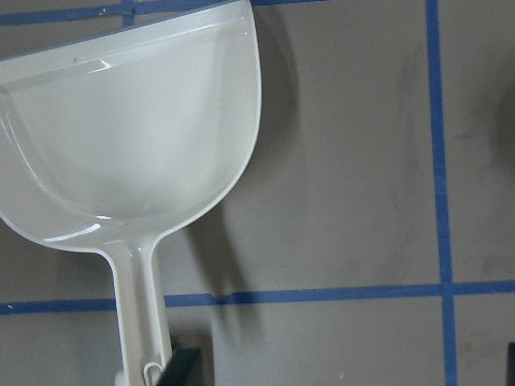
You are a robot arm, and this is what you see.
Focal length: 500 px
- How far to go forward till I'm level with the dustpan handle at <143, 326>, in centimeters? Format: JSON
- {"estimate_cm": 16.7}
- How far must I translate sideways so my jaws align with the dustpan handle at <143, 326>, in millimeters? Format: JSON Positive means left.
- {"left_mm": 129}
